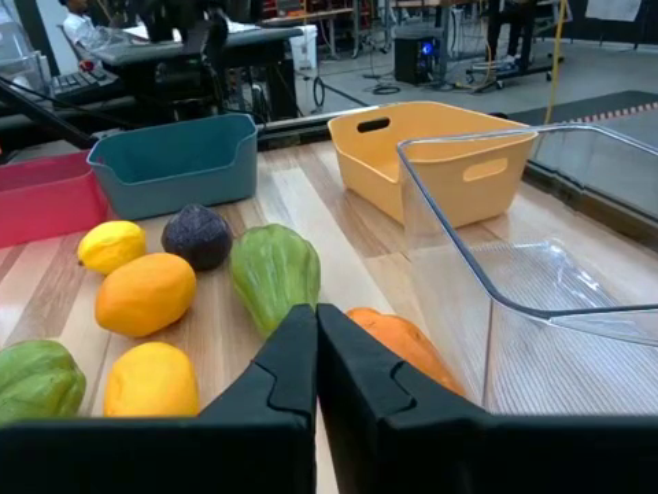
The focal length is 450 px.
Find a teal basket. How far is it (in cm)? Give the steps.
Position in the image: (176, 177)
Edge pixels: (99, 182), (255, 152)
Size in pixels = √((255 − 99)² + (182 − 152)²) = 159 px
True size ≈ 18.3 cm
Distance = focal length × true size / size in pixels = 450 × 18.3 / 159 = 51.8 cm
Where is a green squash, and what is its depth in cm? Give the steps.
Position in the image: (273, 258)
Edge pixels: (239, 294), (314, 251)
Size in pixels = √((314 − 239)² + (294 − 251)²) = 86 px
True size ≈ 6.5 cm
Distance = focal length × true size / size in pixels = 450 × 6.5 / 86 = 34.0 cm
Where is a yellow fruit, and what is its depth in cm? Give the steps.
Position in the image: (151, 390)
Edge pixels: (108, 379), (195, 379)
Size in pixels = 195 − 108 = 87 px
True size ≈ 4.8 cm
Distance = focal length × true size / size in pixels = 450 × 4.8 / 87 = 24.8 cm
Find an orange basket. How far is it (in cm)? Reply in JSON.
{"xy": [472, 170], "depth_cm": 39.2}
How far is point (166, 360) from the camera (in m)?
0.25
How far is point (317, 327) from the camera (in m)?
0.09
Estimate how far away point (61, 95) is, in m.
0.93
